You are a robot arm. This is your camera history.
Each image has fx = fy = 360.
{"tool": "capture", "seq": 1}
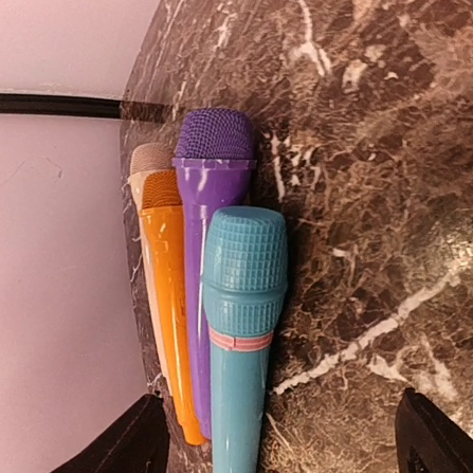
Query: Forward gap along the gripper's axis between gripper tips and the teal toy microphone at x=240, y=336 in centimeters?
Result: 7.5
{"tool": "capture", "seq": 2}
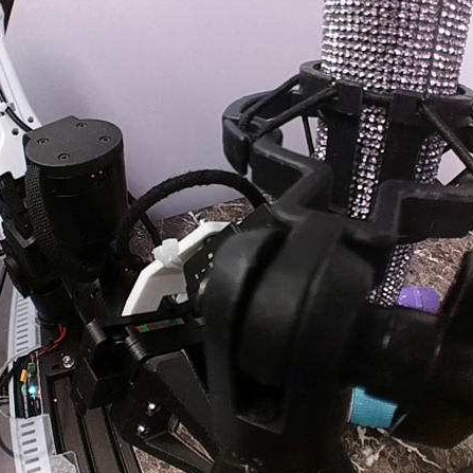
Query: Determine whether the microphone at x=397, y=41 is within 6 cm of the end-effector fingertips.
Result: no
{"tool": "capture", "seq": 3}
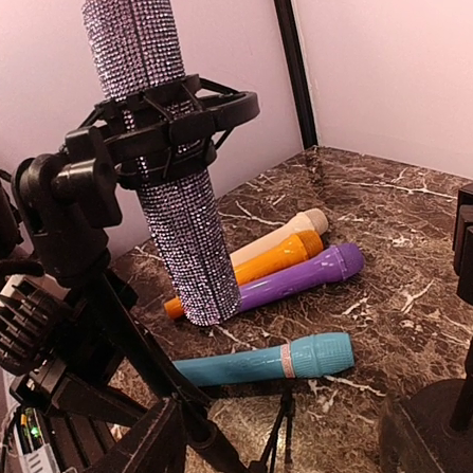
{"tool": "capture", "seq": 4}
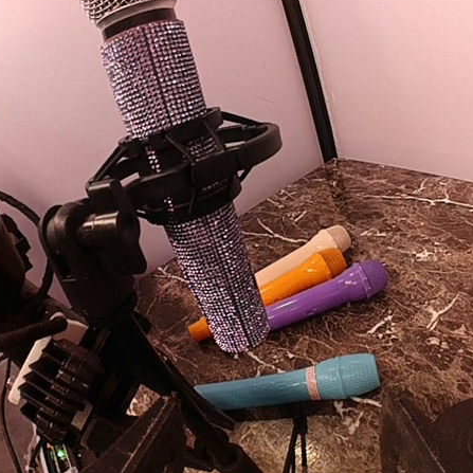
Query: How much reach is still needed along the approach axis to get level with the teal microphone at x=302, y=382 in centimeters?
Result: 17.8
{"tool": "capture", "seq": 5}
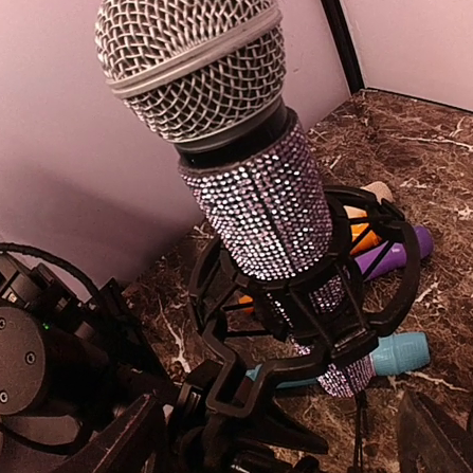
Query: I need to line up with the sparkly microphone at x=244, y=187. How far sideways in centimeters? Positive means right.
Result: -1.1
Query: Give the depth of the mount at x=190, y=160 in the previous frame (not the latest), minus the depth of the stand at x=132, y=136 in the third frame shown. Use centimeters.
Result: 2.3
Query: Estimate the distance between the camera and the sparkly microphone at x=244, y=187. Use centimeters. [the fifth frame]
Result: 9.9
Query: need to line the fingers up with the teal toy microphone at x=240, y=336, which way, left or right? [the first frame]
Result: left
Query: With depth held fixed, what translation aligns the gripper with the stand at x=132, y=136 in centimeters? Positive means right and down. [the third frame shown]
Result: [-5.4, -6.6]
